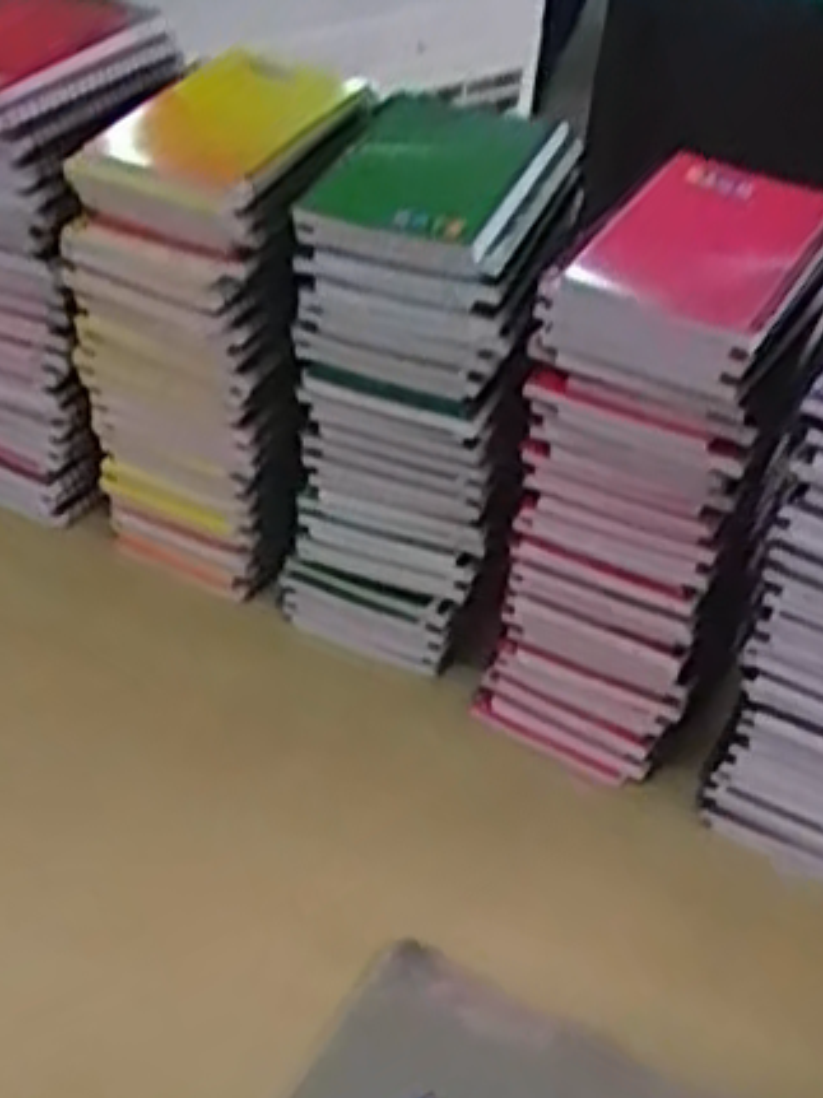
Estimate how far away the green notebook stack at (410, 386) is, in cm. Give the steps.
Edge pixels: (465, 107), (337, 647)
Actual span ≈ 26.7 cm
Span in pixels = √((465 − 337)² + (647 − 107)²) = 555 px
Focal length ≈ 1540 px
Distance = focal length × actual span / span in pixels = 1540 × 26.7 / 555 = 74.1 cm
